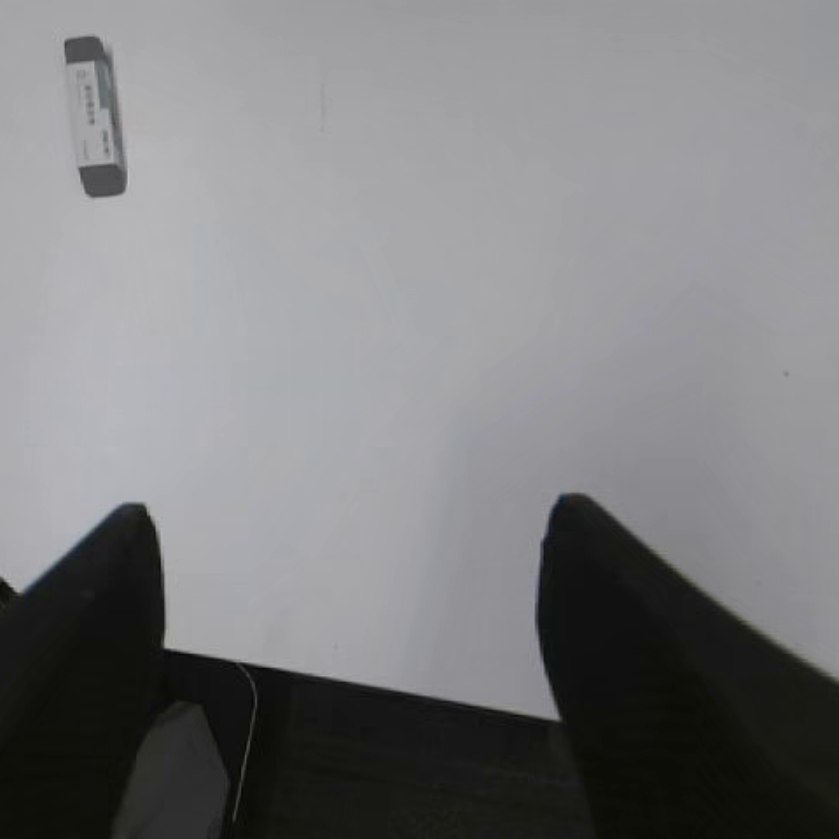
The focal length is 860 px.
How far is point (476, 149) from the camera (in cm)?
35.7
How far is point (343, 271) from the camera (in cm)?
35.3
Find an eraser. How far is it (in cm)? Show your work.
Position in the image: (93, 104)
Edge pixels: (84, 38), (105, 194)
Span in the image = sqrt((105 - 84)**2 + (194 - 38)**2) = 157 px
Physical span ~ 6.3 cm
Distance = focal length * physical span / span in the image = 860 * 6.3 / 157 = 34.5 cm
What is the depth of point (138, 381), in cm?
34.7
